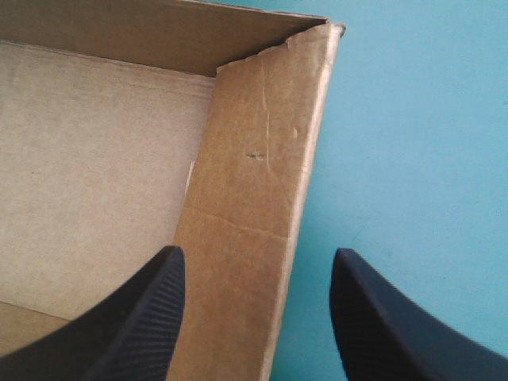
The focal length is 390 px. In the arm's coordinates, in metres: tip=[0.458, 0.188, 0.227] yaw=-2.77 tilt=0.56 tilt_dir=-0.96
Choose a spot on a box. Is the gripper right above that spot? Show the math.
Box: pixel (159, 119)
Where the gripper would land: (267, 268)
Offset right in the image ≈ -0.084 m
Offset up in the image ≈ 0.092 m
Image right, in the arm's axes = (cos(yaw), sin(yaw)) = (cos(-2.77), sin(-2.77)) = (-0.932, -0.363)
Image up, in the arm's axes = (-sin(yaw), cos(yaw)) = (0.363, -0.932)
Move = offset right · image right + offset up · image up = -0.084 · (-0.932, -0.363) + 0.092 · (0.363, -0.932) = (0.112, -0.055) m
Target = tip + move = (0.458, 0.188) + (0.112, -0.055) = (0.570, 0.133) m
Distance to move = √(0.112² + (-0.055)²) = 0.125 m
Lined up (within 0.02 m)? 0.125 ≥ 0.02, so no
